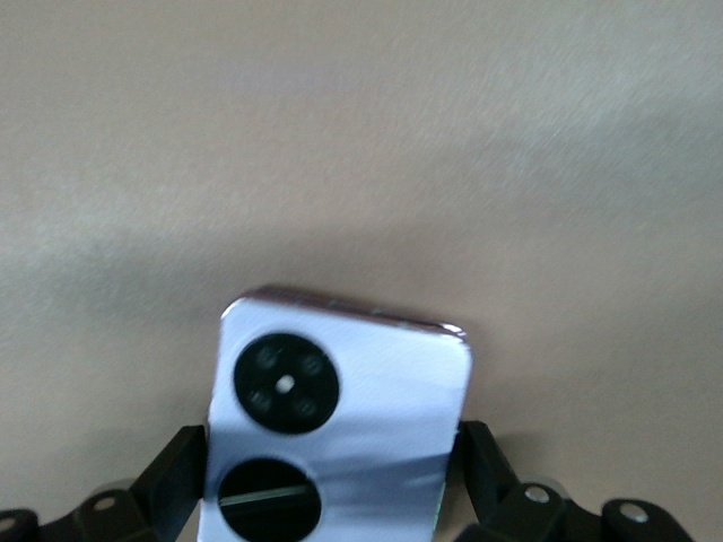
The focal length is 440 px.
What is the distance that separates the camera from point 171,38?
0.13 m

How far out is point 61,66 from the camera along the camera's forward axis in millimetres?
131

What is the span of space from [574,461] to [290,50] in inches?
6.14

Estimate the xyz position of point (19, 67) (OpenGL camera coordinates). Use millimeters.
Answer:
(-105, 62, -132)

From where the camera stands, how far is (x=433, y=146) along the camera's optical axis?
12.9 centimetres

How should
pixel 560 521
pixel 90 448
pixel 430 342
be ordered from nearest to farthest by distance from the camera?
pixel 560 521
pixel 430 342
pixel 90 448

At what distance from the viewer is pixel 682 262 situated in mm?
130

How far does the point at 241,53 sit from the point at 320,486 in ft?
0.44

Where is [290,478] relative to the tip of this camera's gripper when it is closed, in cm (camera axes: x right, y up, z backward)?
(-1.2, -0.5, 2.8)

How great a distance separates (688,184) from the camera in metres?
0.13

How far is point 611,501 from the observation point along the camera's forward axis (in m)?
0.10

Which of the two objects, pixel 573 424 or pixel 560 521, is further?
pixel 573 424

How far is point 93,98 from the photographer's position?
132 millimetres

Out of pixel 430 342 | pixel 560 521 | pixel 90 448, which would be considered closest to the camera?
pixel 560 521

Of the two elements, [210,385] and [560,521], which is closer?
[560,521]

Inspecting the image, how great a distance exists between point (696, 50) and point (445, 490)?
153mm

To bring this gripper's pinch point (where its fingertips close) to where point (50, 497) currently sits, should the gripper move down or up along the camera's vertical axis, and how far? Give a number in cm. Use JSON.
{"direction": "down", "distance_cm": 2.0}

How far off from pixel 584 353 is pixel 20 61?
19.4 centimetres

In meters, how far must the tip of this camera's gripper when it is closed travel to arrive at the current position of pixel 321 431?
0.03

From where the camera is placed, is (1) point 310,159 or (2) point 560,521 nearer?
(2) point 560,521

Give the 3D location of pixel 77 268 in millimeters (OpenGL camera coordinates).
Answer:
(-93, 1, -140)

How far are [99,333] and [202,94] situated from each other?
3.32 inches

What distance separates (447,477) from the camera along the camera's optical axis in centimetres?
14.7

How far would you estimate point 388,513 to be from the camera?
5.37 inches

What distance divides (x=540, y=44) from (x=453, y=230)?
5.8 centimetres

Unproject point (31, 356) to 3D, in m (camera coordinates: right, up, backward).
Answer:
(-0.112, -0.028, -0.146)

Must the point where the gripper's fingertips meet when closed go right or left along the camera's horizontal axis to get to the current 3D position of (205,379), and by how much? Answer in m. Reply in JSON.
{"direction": "left", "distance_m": 0.041}
